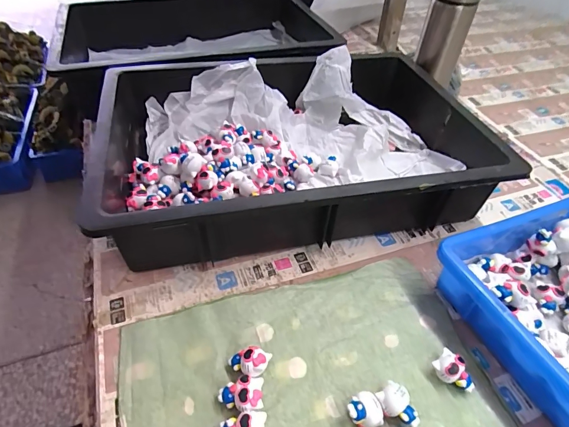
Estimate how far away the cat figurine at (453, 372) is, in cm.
32.0
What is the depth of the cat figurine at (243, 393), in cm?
29.7
